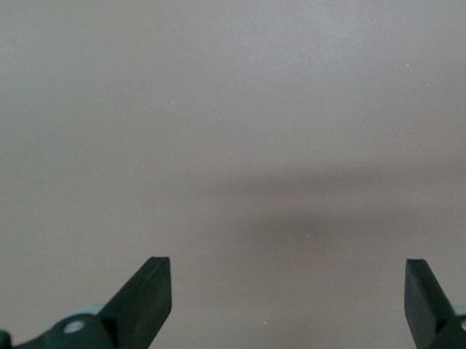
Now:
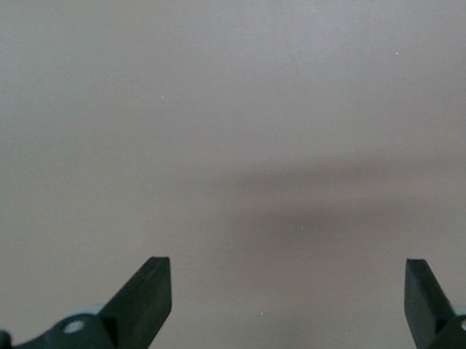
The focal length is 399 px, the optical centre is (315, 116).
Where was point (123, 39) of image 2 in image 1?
[135, 44]
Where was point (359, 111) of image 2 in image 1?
[369, 121]
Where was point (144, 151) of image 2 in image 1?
[152, 156]
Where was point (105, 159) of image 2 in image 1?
[113, 163]
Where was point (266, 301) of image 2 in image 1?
[270, 310]
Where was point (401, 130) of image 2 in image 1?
[410, 142]
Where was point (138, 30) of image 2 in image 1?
[150, 35]
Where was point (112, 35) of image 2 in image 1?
[124, 40]
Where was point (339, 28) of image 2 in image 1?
[350, 38]
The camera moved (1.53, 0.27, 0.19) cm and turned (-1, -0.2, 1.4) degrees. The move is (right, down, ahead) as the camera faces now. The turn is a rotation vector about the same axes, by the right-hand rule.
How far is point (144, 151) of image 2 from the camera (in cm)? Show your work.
In image 1: (152, 156)
Lens distortion: small
Corrected for the turn = (152, 156) rotated by (1, 0.2, -1.4) degrees = (155, 153)
Parallax in x = 155 - 144 = 11 px
Pixels from centre = 155 - 315 = -160 px
Depth = (focal length * move right - pixels from centre * move ahead) / parallax = (399 * 1.53 - (-160) * 0.19) / 11 = (610.47 - (-30.4)) / 11 = 640.87 / 11 = 58.3 cm
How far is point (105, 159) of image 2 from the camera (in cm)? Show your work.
In image 1: (113, 163)
Lens distortion: small
Corrected for the turn = (113, 163) rotated by (1, 0.2, -1.4) degrees = (116, 161)
Parallax in x = 116 - 105 = 11 px
Pixels from centre = 116 - 315 = -199 px
Depth = (focal length * move right - pixels from centre * move ahead) / parallax = (399 * 1.53 - (-199) * 0.19) / 11 = (610.47 - (-37.81)) / 11 = 648.28 / 11 = 58.9 cm
